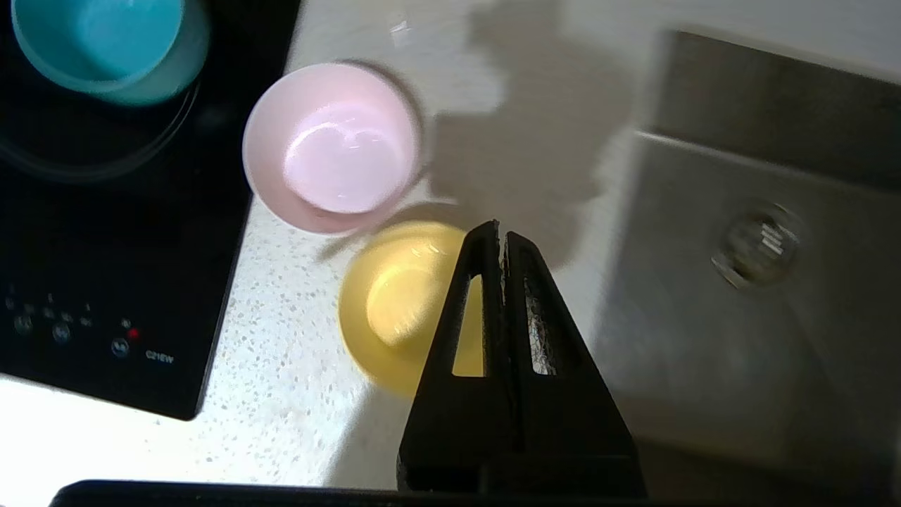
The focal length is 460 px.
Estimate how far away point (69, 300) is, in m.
0.356
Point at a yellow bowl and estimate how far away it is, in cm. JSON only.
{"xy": [395, 286], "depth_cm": 36.5}
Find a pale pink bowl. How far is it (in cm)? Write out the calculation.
Position in the image: (329, 150)
Edges: (243, 148), (419, 148)
Apparent size = 419 - 243 = 176 px
Physical size ≈ 12.7 cm
Depth = focal length × physical size / apparent size = 460 × 12.7 / 176 = 33.2 cm
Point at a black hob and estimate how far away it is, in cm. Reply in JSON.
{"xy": [127, 194], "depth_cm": 35.9}
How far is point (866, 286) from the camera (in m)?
0.588
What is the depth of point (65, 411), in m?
0.360
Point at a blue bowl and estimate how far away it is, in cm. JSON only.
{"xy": [117, 50], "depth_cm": 35.6}
